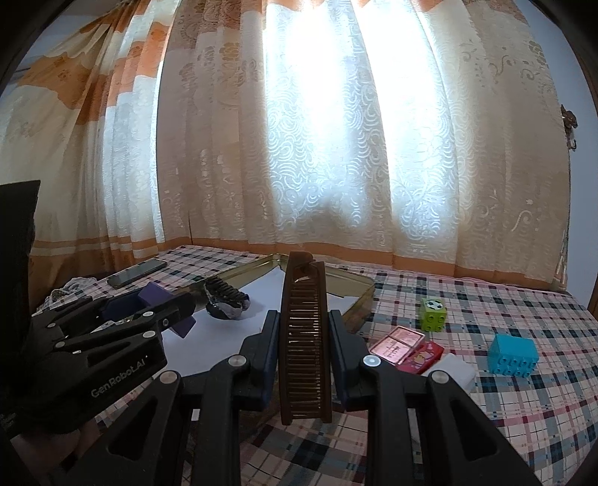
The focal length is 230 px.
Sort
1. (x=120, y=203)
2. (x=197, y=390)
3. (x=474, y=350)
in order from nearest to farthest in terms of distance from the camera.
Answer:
(x=197, y=390), (x=474, y=350), (x=120, y=203)

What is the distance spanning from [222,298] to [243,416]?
17.4 cm

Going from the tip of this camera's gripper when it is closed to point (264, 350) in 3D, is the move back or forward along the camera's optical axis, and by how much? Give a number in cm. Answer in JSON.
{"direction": "back", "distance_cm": 4.3}

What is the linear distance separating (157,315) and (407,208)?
44.7cm

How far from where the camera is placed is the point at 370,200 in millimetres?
436

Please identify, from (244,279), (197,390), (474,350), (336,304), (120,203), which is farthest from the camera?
(120,203)

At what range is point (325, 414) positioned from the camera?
86 mm

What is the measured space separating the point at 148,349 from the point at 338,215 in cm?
46.6

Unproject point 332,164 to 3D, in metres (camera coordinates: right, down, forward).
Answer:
(0.066, -0.204, 0.471)

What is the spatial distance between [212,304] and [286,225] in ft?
0.94

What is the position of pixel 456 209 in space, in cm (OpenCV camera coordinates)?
(30.5, -9.4, 37.2)

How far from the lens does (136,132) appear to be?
58.2cm

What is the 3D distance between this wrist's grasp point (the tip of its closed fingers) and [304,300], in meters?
0.02

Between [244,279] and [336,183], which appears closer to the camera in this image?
[244,279]

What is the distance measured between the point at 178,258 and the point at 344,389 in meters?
0.60

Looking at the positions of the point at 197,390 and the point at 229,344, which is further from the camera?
the point at 229,344

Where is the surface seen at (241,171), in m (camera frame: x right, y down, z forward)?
(-0.147, -0.210, 0.518)

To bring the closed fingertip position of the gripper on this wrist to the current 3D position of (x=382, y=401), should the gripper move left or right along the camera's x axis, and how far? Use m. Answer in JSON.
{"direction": "right", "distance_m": 0.023}

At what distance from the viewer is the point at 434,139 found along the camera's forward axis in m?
0.34

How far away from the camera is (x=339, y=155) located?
44.7 centimetres

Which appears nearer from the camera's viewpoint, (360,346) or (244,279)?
(360,346)

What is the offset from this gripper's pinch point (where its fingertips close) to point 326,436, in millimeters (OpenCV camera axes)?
(19, 107, 13)

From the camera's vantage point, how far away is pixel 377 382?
2.62 inches

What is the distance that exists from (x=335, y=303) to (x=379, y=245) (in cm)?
20.1

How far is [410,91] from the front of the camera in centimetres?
32.4

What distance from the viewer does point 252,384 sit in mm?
71

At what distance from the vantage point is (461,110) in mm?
302
